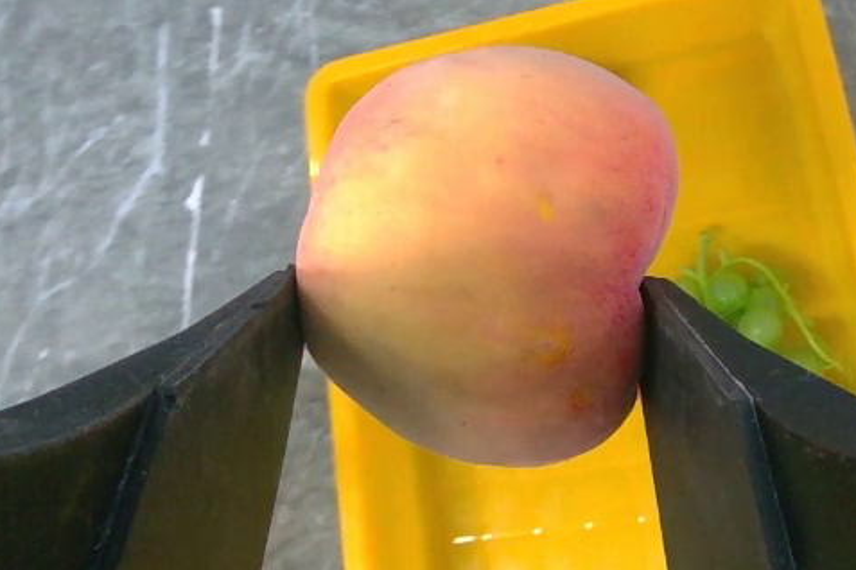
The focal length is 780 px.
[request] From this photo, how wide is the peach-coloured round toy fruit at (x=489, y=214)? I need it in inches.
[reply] About 2.3 in across.
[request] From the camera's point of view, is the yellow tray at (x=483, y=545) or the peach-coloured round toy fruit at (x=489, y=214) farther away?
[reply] Probably the yellow tray.
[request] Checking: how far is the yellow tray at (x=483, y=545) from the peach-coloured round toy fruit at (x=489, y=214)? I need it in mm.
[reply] Roughly 312 mm.
